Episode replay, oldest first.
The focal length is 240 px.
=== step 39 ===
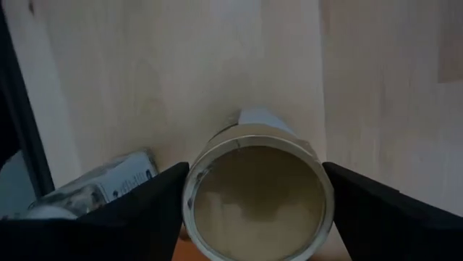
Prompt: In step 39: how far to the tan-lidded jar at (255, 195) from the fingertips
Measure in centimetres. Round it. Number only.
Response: 2

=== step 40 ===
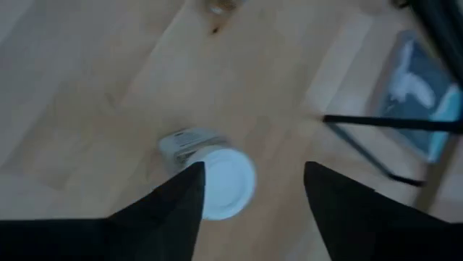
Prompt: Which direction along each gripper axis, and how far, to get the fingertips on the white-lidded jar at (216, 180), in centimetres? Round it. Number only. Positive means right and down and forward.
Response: [-2, +2, +2]

